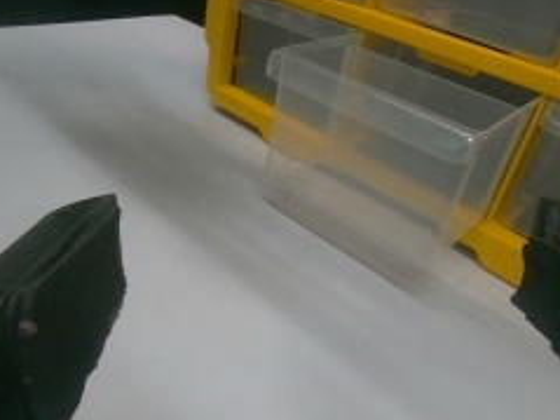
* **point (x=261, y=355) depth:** 23.1 cm
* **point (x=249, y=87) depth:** 42.3 cm
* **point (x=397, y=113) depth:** 22.9 cm
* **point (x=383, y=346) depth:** 24.8 cm
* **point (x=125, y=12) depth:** 64.5 cm
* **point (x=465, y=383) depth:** 23.7 cm
